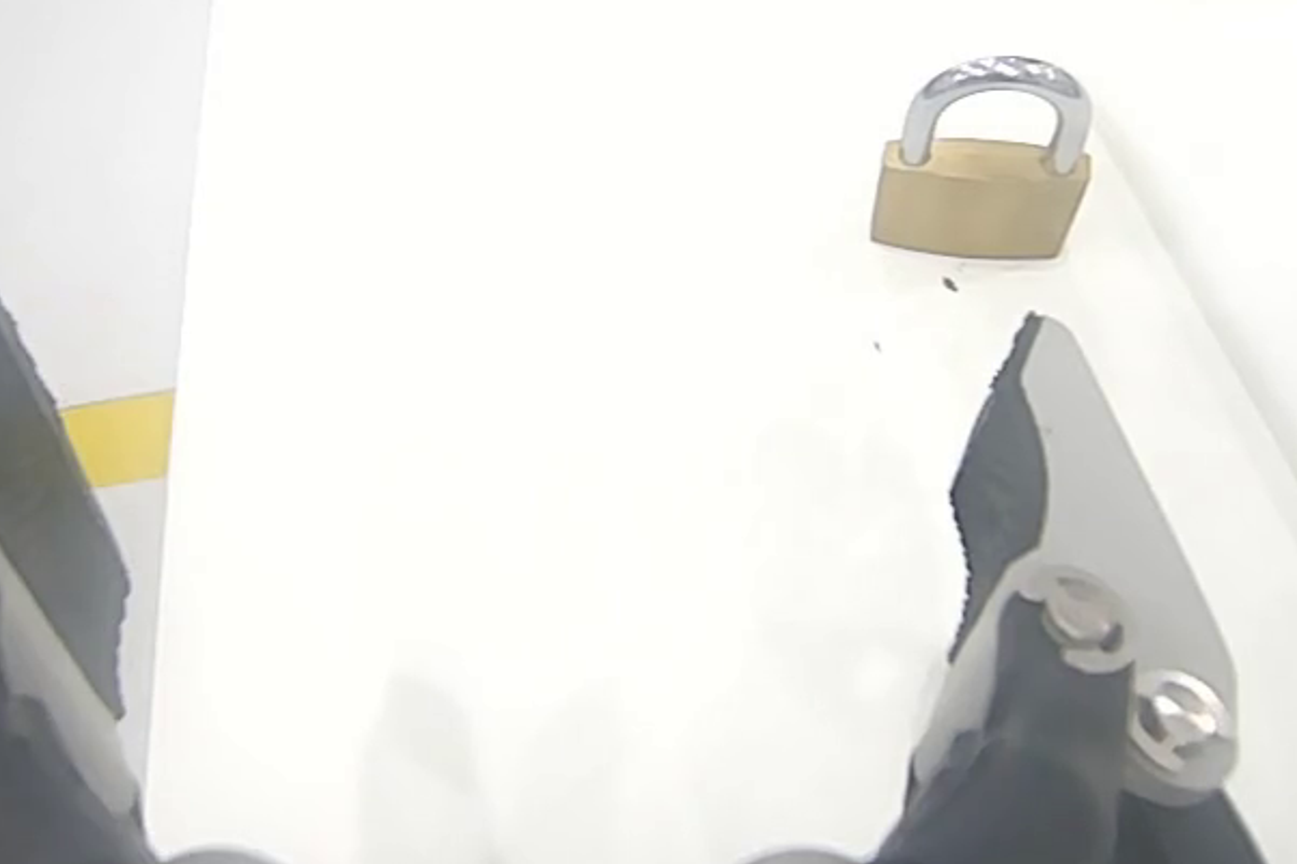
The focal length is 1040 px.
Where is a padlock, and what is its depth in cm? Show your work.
Pixel: (983, 166)
Edge pixels: (889, 141), (1092, 173)
Size in the image = √((1092 − 889)² + (173 − 141)²) = 206 px
Actual size ≈ 4.6 cm
Depth = focal length × actual size / size in the image = 1040 × 4.6 / 206 = 23.2 cm
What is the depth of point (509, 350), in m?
0.270
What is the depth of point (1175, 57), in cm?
27.5
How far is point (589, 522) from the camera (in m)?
0.241
